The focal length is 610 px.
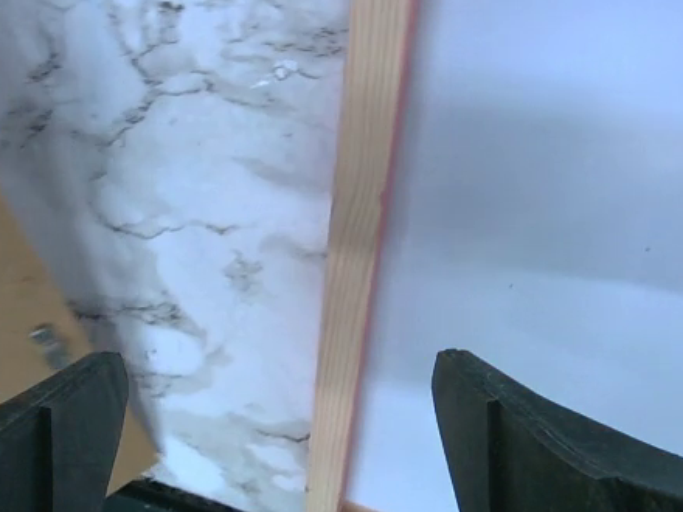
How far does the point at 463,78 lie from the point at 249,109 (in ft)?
0.21

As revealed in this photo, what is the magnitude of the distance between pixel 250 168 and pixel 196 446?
0.15 m

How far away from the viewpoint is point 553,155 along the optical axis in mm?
167

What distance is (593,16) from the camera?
149 millimetres

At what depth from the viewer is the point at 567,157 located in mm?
167

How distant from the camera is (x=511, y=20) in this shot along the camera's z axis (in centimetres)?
15.4

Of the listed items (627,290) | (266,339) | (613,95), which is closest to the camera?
(613,95)

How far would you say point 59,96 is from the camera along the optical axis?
7.90 inches

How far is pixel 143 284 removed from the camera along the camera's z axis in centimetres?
23.4

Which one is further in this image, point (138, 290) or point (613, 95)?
point (138, 290)

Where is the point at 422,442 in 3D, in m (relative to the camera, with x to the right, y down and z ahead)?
(0.031, 0.072, 0.234)

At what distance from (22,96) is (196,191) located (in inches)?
2.72

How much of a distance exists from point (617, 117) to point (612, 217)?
0.092 feet

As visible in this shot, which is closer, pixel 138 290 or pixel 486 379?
pixel 486 379

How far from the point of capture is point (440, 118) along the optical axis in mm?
171

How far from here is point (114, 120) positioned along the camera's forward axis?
0.20 metres

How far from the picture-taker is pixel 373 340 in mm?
216

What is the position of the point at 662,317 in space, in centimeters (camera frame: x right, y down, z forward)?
(9.3, 1.8, 18.2)

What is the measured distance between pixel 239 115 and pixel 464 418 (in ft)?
0.37

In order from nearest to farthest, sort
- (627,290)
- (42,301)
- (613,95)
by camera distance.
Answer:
(613,95) → (627,290) → (42,301)

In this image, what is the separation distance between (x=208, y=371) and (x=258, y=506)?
8.4 centimetres

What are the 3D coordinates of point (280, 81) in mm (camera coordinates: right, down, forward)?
(-18, -50, 178)

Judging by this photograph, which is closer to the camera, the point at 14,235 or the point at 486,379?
the point at 486,379
